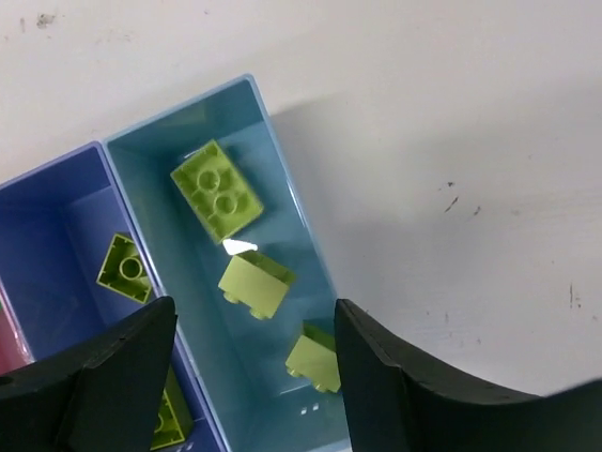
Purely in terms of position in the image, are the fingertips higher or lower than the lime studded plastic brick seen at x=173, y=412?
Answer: Higher.
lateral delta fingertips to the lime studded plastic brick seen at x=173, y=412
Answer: Left: 1.9 inches.
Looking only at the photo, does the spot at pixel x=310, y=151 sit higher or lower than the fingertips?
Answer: Higher.
